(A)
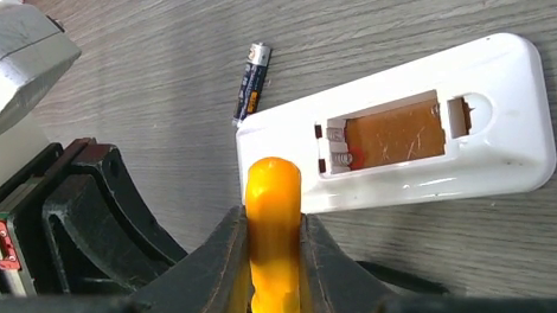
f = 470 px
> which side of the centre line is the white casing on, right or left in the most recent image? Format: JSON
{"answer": "right"}
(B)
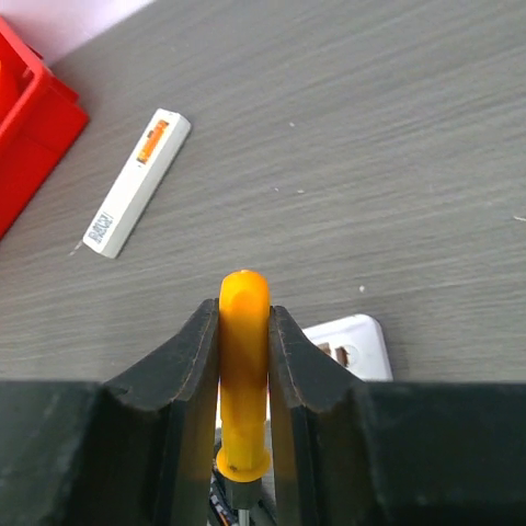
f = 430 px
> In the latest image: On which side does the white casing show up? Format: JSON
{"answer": "left"}
